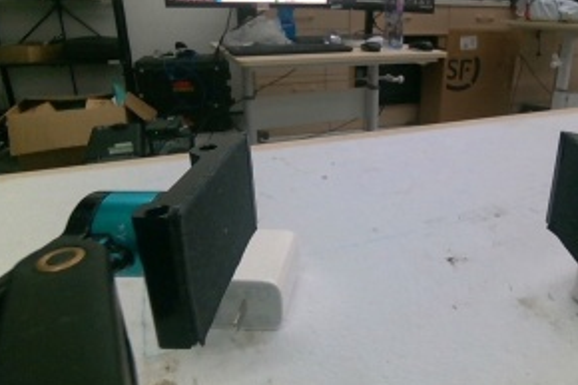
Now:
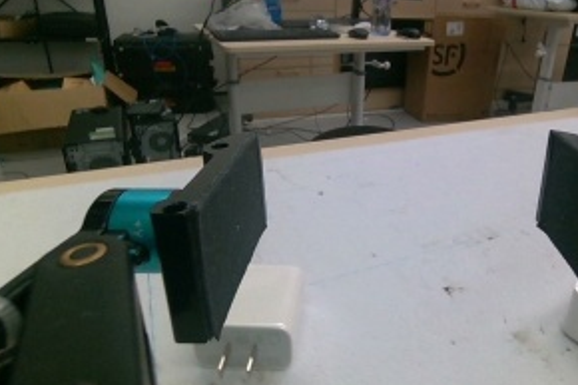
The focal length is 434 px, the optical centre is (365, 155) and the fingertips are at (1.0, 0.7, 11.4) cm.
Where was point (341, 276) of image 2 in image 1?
[341, 248]
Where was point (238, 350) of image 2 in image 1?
[226, 307]
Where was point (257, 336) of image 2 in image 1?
[246, 291]
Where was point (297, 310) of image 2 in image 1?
[291, 273]
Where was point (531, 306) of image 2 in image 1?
[539, 275]
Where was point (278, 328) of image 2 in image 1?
[267, 282]
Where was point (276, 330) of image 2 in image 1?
[265, 284]
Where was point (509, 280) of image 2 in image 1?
[516, 252]
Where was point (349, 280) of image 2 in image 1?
[349, 251]
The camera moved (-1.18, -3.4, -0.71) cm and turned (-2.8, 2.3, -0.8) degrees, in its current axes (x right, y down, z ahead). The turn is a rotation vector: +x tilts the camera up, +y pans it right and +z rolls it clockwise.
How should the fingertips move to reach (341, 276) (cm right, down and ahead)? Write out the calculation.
Same point in image 1: (341, 248)
Lens distortion: small
With the camera's turn undone = (341, 248) rotated by (2.8, -2.3, 0.8) degrees = (323, 226)
Parallax in y = 226 - 276 = -50 px
Pixels from centre = 226 - 155 = 71 px
Depth = (focal length * move down - pixels from centre * move ahead) / parallax = (434 * (-3.4) - 71 * (-0.71)) / (-50) = (-1475.6 - (-50.41)) / (-50) = -1425.19 / (-50) = 28.5 cm
Right of the camera = (x - centre x) * depth / focal length = (341 - 365) * 28.5 / 434 = -1.6 cm
Down from the camera = (y - centre y) * depth / focal length = (276 - 155) * 28.5 / 434 = 7.9 cm
Offset = (right, down, depth) - fingertips = (-1.6, 7.9, 28.5) - (1.0, 0.7, 11.4) = (-2.6, 7.2, 17.1) cm
Is that point where the fingertips would close? no
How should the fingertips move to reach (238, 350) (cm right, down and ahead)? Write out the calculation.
Same point in image 1: (226, 307)
Lens distortion: small
With the camera's turn undone = (226, 307) rotated by (2.8, -2.3, 0.8) degrees = (207, 283)
Parallax in y = 283 - 350 = -67 px
Pixels from centre = 283 - 155 = 128 px
Depth = (focal length * move down - pixels from centre * move ahead) / parallax = (434 * (-3.4) - 128 * (-0.71)) / (-67) = (-1475.6 - (-90.88)) / (-67) = -1384.72 / (-67) = 20.7 cm
Right of the camera = (x - centre x) * depth / focal length = (238 - 365) * 20.7 / 434 = -6.1 cm
Down from the camera = (y - centre y) * depth / focal length = (350 - 155) * 20.7 / 434 = 9.3 cm
Offset = (right, down, depth) - fingertips = (-6.1, 9.3, 20.7) - (1.0, 0.7, 11.4) = (-7.1, 8.6, 9.3) cm
Is that point where the fingertips would close? no
